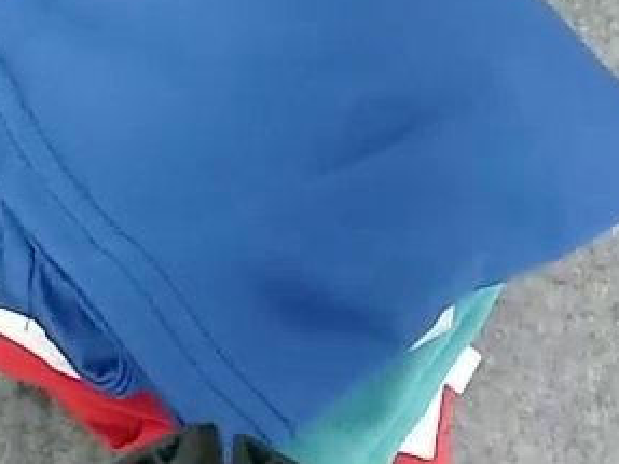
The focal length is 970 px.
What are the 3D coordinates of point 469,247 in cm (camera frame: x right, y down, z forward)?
(4.1, 0.4, 24.9)

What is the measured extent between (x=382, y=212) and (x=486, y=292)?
52mm

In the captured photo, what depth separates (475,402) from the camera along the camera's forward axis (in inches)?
13.61

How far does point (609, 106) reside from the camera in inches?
10.58

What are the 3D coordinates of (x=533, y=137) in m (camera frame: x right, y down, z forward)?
(0.060, -0.025, 0.262)

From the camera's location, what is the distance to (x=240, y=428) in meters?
0.22

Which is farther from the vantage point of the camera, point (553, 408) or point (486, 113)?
point (553, 408)

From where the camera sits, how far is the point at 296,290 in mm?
235

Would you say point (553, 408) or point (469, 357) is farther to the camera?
point (553, 408)

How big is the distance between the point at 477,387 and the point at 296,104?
5.54 inches

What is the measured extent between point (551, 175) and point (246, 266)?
0.278ft

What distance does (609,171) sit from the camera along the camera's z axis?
260 millimetres

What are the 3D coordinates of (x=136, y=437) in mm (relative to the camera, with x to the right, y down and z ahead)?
(-51, 61, 284)

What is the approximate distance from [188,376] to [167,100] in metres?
0.07

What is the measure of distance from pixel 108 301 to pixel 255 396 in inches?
1.58

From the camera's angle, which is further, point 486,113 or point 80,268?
point 486,113

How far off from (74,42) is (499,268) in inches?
4.84

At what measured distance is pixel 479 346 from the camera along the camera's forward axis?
349 millimetres

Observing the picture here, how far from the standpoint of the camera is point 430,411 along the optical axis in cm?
29.2

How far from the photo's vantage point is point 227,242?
237 mm

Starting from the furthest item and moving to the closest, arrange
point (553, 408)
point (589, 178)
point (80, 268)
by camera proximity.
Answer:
1. point (553, 408)
2. point (589, 178)
3. point (80, 268)

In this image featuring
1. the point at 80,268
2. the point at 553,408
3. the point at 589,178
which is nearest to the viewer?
the point at 80,268

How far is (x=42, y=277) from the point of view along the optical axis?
0.780 feet
